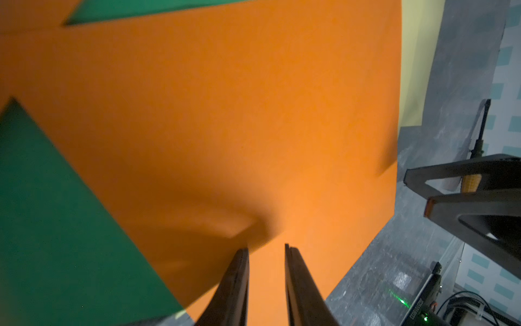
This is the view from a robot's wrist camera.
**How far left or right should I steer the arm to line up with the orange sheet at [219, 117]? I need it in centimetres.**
1.7 centimetres left

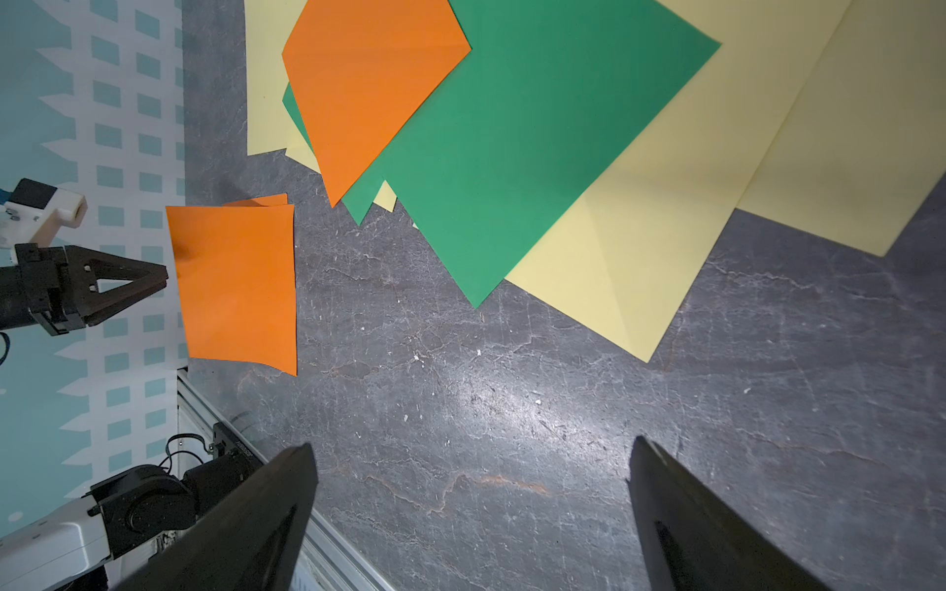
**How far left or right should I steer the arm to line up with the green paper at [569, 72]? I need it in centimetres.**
6.1 centimetres right

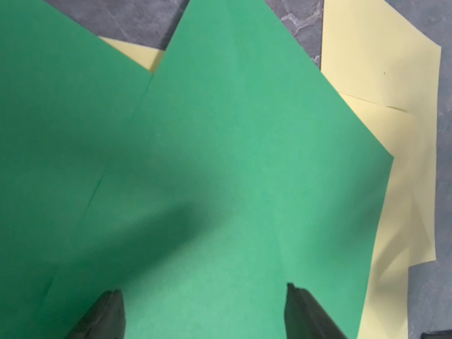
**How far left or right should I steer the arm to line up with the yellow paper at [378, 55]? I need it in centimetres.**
13.1 centimetres right

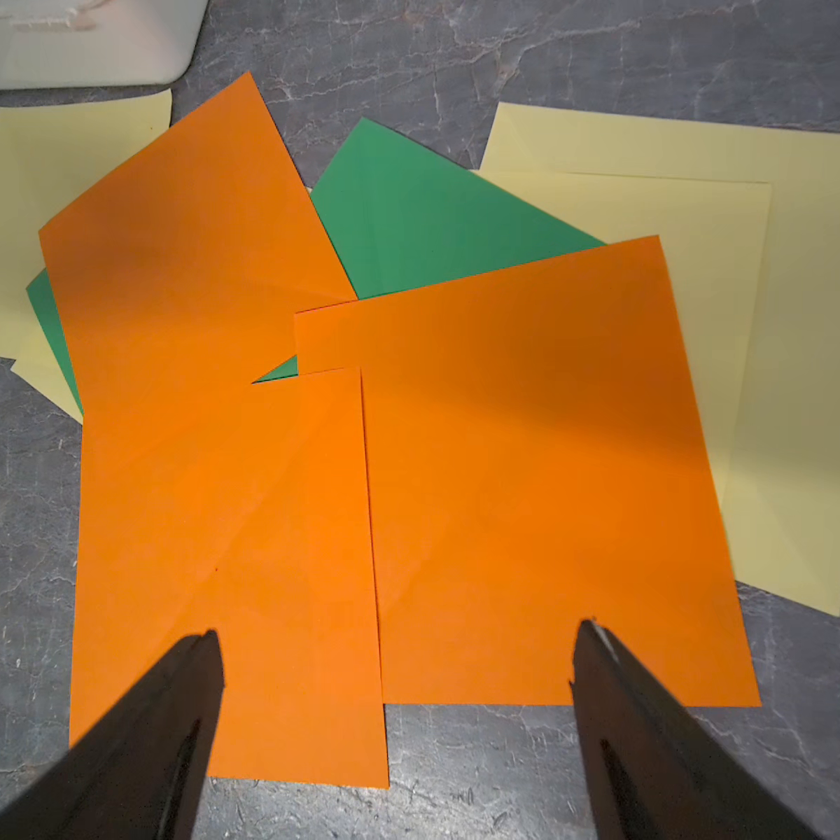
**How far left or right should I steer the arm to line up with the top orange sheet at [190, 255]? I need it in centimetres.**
13.1 centimetres left

